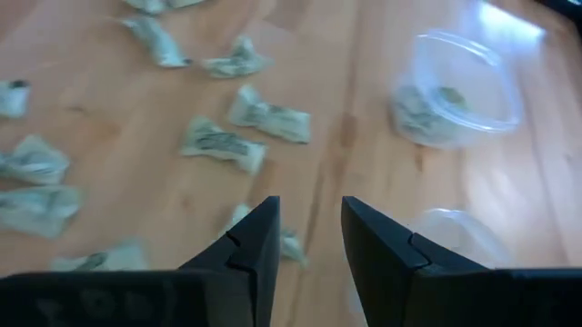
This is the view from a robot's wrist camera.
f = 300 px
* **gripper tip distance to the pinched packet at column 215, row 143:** 10.1 cm
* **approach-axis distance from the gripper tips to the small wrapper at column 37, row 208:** 3.2 cm
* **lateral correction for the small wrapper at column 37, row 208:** Left
